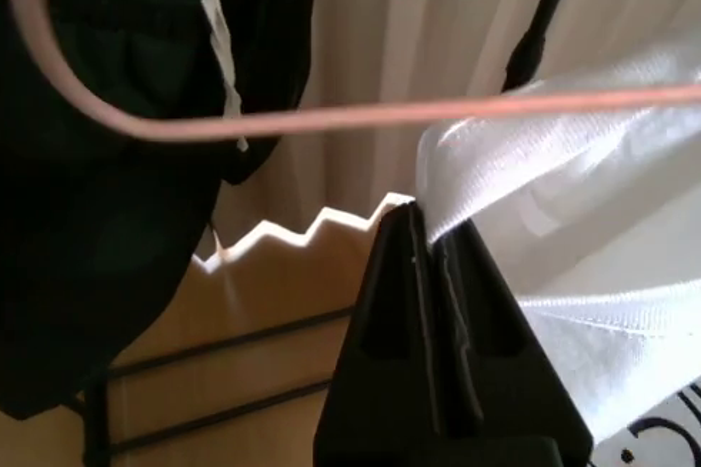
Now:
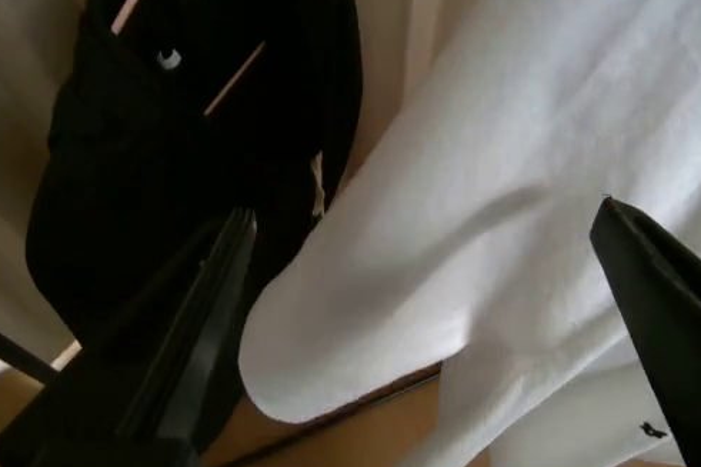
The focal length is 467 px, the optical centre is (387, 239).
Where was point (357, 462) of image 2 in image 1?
[291, 451]
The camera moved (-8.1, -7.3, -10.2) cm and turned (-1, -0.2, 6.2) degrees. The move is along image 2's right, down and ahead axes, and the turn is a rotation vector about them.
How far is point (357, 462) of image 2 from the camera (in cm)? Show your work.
Match in image 1: (291, 451)
Lens distortion: small
With the camera's turn undone = (291, 451) rotated by (1, 0.2, -6.2) degrees = (316, 450)
Parallax in x = 316 - 357 = -41 px
Pixels from centre = 316 - 387 = -71 px
Depth = (focal length * move right - pixels from centre * move ahead) / parallax = (467 * (-8.1) - (-71) * (-10.2)) / (-41) = (-3782.7 - 724.2) / (-41) = -4506.9 / (-41) = 109.9 cm
